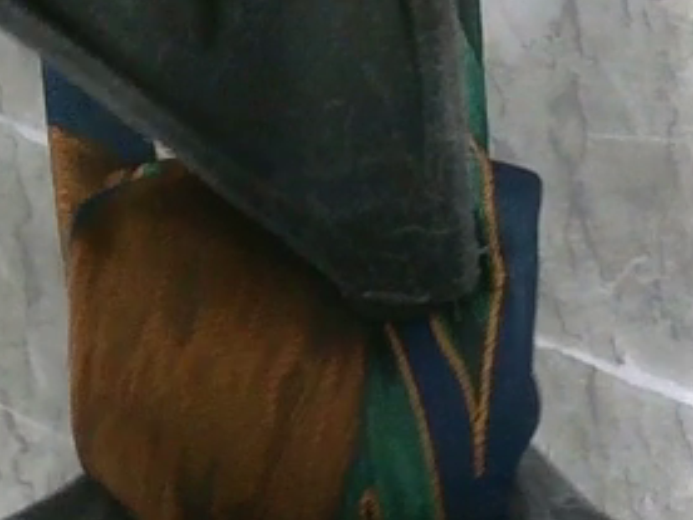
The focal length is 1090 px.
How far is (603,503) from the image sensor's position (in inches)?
6.15

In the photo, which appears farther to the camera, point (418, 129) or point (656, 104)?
point (656, 104)

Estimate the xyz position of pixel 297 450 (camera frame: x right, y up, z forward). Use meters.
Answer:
(-0.005, -0.019, 0.107)

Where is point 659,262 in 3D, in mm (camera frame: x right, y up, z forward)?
(47, 0, 161)

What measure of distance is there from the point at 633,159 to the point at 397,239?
0.069m

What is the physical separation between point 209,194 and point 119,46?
1.8 cm

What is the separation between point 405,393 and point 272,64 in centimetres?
3.5

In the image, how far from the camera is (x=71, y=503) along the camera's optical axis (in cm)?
10.4

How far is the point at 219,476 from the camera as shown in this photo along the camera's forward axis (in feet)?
0.353

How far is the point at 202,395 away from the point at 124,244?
17 millimetres

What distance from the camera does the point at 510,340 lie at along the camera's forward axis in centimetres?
11.2

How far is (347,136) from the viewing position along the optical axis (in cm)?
10.4

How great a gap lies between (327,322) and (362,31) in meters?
0.029

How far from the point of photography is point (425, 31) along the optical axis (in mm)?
100

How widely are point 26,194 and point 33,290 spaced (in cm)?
1.5

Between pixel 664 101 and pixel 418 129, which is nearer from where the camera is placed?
pixel 418 129

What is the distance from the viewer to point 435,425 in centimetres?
10.8

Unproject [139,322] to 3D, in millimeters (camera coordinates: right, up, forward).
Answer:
(-20, -6, 108)

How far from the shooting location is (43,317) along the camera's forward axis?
0.537 feet

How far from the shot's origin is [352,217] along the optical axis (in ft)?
0.351
